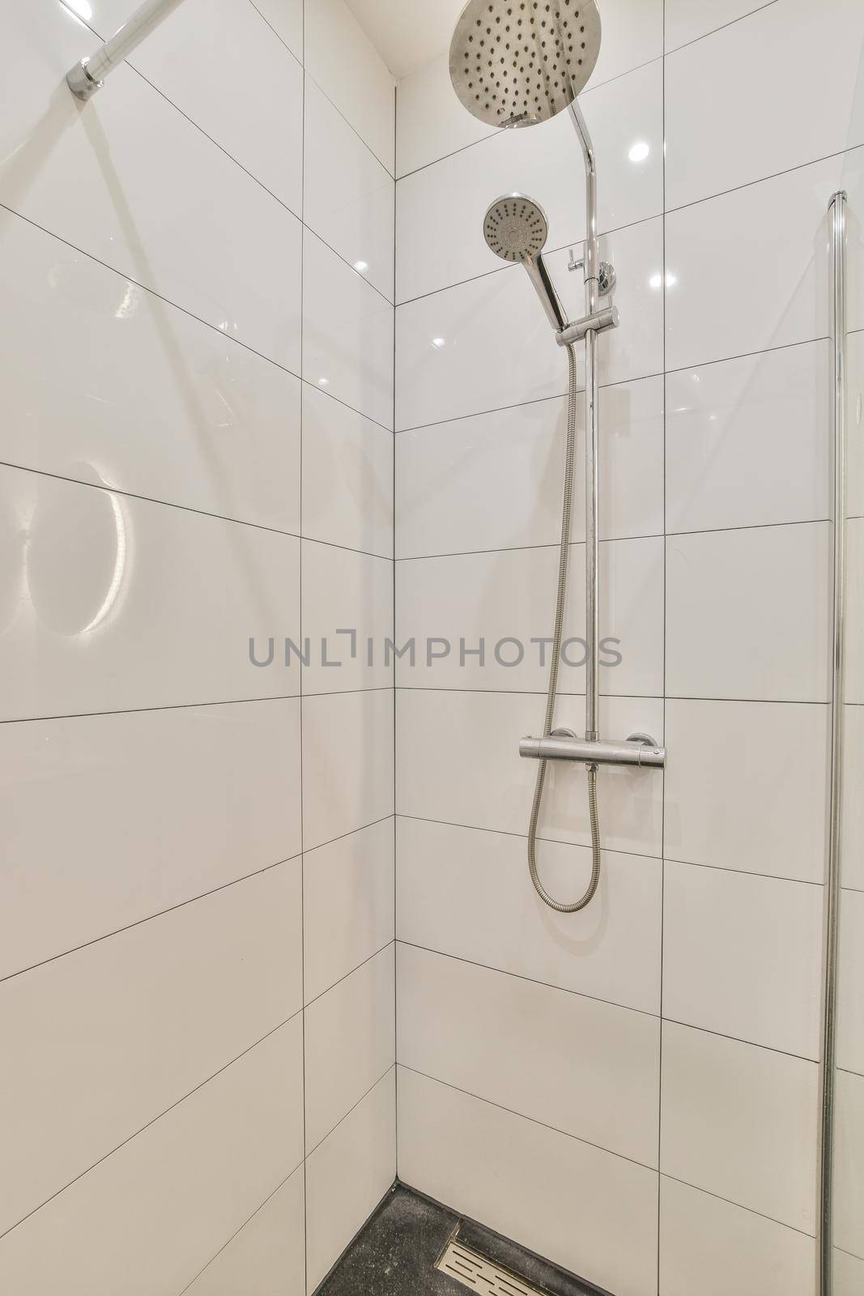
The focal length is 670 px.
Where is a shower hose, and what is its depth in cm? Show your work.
Location: (556, 673)
Edges: (563, 910), (572, 347)
Span in the image = sqrt((572 - 563)^2 + (910 - 347)^2) = 563 px
Real span: about 98.9 cm
Depth = focal length * real span / span in the image = 670 * 98.9 / 563 = 117.7 cm
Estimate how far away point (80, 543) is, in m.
0.846
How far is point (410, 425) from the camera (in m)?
1.432
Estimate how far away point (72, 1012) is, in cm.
83.7
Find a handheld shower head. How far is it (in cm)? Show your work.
Location: (524, 245)
Edges: (503, 194), (561, 328)
Span in the image = sqrt((561 - 503)^2 + (328 - 194)^2) = 146 px
Real span: about 21.8 cm
Depth = focal length * real span / span in the image = 670 * 21.8 / 146 = 100.0 cm
